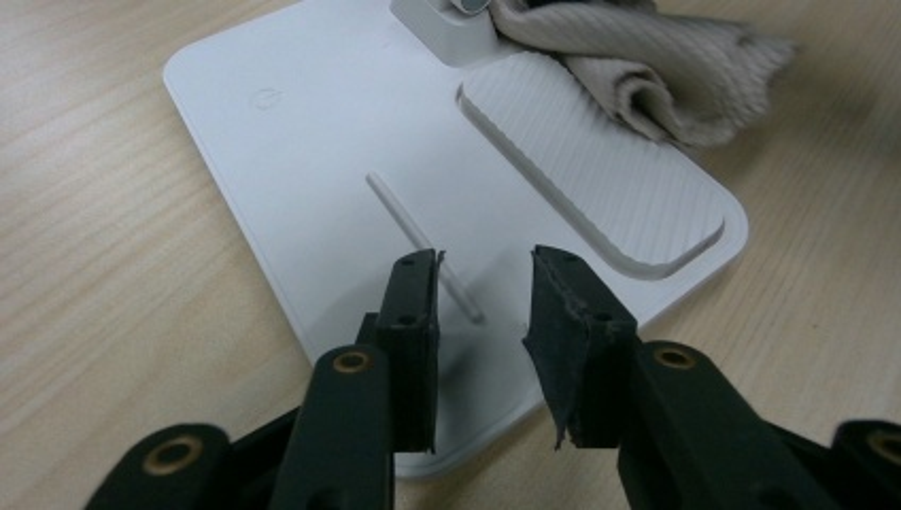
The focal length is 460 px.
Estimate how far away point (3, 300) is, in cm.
13.0
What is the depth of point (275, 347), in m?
0.125
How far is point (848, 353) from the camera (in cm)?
12.6
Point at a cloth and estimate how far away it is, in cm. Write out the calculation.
Location: (638, 64)
Endpoints: (502, 33), (768, 99)
Size in pixels = √((768 - 502)² + (99 - 33)²) = 274 px
True size ≈ 8.5 cm
Distance from the camera = focal length × true size / size in pixels = 460 × 8.5 / 274 = 14.3 cm
